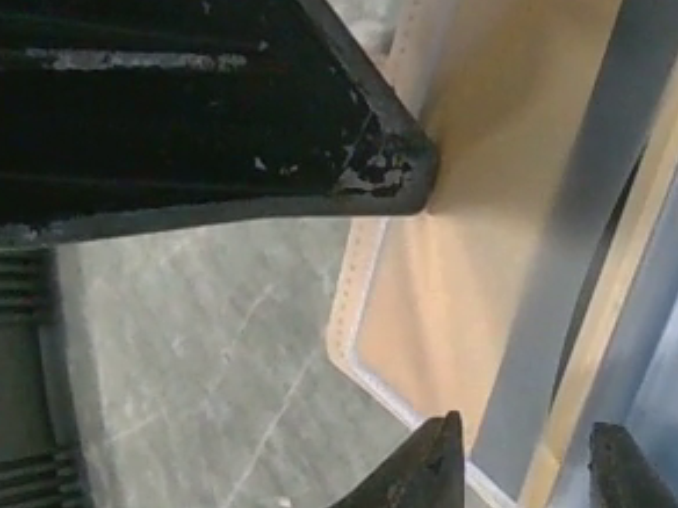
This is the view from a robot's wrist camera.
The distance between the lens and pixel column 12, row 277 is 32.1 cm.
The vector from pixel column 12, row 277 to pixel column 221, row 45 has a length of 19.3 cm.
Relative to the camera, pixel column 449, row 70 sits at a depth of 18.2 cm.
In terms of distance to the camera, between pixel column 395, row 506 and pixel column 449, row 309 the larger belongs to pixel column 449, row 309.
